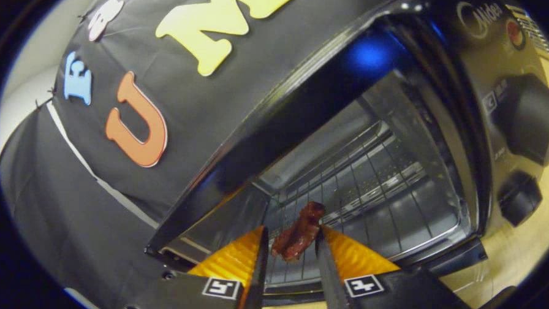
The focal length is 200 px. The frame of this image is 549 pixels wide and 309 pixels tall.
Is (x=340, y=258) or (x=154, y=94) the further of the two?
(x=154, y=94)

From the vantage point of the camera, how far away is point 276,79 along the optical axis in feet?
1.404

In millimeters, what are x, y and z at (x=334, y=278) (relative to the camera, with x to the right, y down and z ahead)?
(27, 66, 72)

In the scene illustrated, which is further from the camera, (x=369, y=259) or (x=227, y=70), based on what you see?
(x=227, y=70)

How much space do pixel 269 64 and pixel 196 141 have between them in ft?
1.037

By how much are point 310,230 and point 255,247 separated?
4.2 centimetres

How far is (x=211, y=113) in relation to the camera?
494mm

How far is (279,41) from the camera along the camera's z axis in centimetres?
38.5

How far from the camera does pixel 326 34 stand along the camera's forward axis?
14.20 inches

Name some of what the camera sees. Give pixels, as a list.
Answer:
- wire rack (376, 187)

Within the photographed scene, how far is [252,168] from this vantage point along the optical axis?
0.081 m

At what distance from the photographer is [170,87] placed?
0.477m

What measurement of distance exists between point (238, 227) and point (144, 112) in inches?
20.12

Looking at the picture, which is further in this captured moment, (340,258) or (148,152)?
(148,152)

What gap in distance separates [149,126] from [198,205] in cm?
57.3

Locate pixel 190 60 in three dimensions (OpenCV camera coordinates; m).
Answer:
(-0.229, -0.284, 0.441)

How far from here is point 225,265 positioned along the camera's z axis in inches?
3.50

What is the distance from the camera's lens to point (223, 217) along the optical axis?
0.867ft
